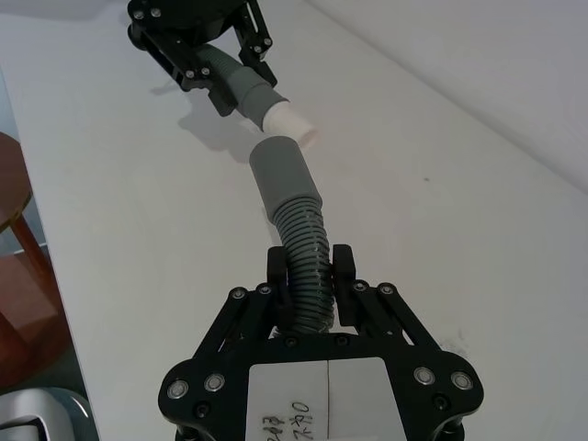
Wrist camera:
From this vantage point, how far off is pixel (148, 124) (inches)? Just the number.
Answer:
14.4
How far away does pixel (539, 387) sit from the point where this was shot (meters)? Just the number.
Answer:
0.230
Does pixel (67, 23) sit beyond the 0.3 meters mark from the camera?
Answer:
yes
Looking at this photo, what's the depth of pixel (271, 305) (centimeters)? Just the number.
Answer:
14.8
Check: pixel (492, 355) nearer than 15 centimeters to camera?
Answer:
no
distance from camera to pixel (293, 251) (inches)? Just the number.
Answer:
6.7
